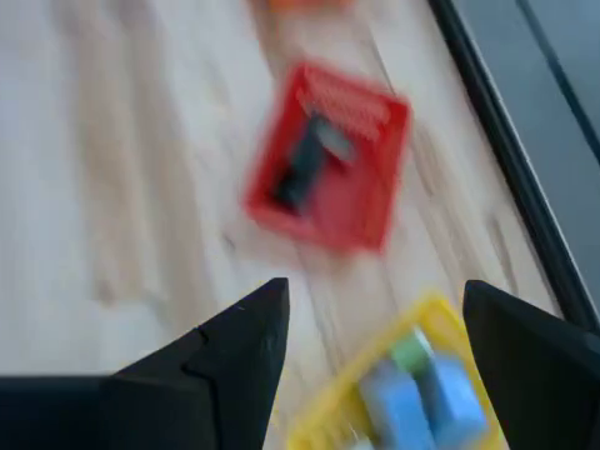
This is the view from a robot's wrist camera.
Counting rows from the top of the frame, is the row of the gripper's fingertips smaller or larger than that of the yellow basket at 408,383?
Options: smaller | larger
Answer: smaller
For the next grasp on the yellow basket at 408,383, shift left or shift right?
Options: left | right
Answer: right
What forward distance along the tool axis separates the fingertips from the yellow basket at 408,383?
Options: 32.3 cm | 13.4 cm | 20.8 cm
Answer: 13.4 cm
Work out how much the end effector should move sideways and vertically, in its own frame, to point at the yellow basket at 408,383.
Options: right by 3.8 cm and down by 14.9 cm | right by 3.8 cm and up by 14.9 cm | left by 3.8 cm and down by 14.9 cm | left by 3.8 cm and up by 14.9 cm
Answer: right by 3.8 cm and down by 14.9 cm
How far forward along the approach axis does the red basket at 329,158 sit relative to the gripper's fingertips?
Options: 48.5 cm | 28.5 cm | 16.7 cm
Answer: 28.5 cm
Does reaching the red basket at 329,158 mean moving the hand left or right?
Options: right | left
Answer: left
